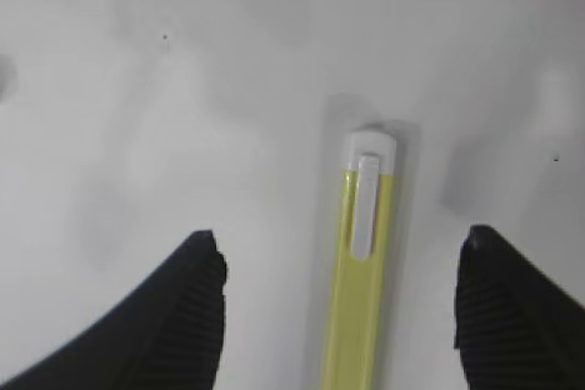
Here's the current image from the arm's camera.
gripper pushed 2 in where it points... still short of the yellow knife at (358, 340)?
No

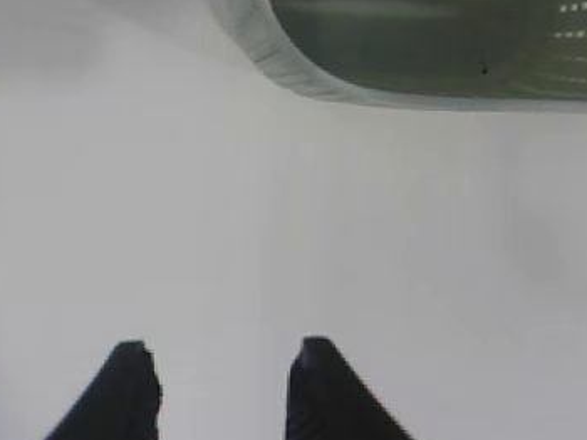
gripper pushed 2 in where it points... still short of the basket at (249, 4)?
Yes

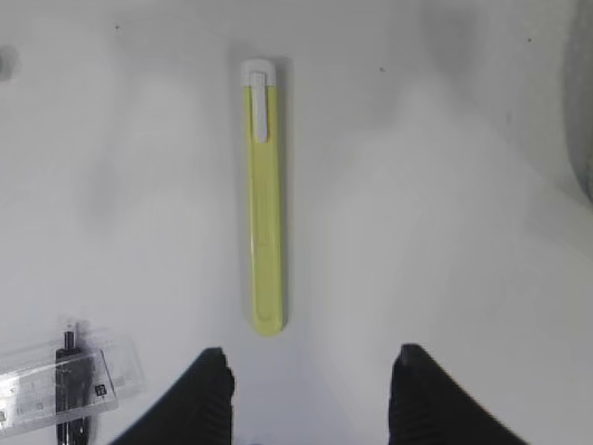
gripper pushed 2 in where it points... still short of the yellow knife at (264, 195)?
Yes

